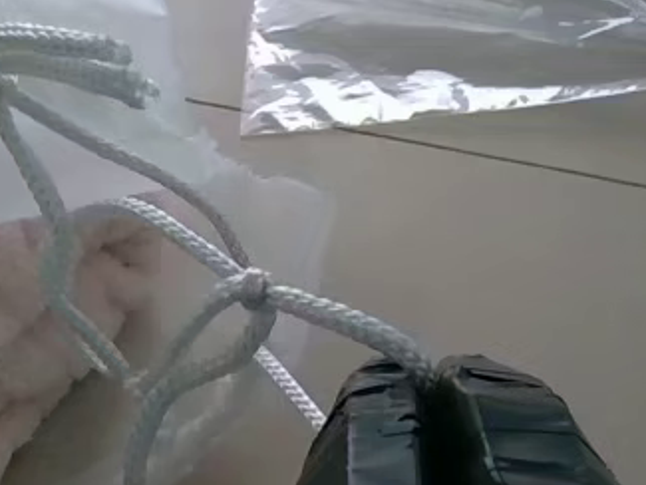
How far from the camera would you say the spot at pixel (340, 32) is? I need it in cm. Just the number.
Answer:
24.6
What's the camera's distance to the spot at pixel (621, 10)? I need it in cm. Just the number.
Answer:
23.5
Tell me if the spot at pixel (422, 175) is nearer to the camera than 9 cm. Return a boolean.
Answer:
false
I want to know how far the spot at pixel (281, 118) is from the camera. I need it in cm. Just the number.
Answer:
23.2
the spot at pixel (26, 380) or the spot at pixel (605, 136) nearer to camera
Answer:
spot at pixel (26, 380)
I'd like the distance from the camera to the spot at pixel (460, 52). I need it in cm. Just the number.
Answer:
23.7
